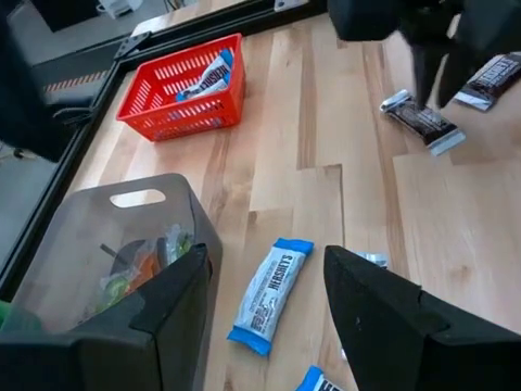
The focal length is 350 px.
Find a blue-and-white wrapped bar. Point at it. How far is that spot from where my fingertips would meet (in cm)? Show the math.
Where the fingertips would meet: pixel (268, 260), depth ≈ 11.0 cm
Blue-and-white wrapped bar: pixel (267, 295), depth ≈ 26.2 cm
Ahead = object depth − fingertip depth = 26.2 − 11.0 = 15.2 cm
Right of the fingertips ≈ 1.4 cm
Down from the fingertips ≈ 5.3 cm
Straight-line distance = √(ahead² + right² + down²) = √(15.2² + 1.4² + 5.3²) = 16.2 cm
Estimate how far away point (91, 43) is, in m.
3.25
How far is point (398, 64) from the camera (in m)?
0.37
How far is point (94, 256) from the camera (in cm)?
35.6
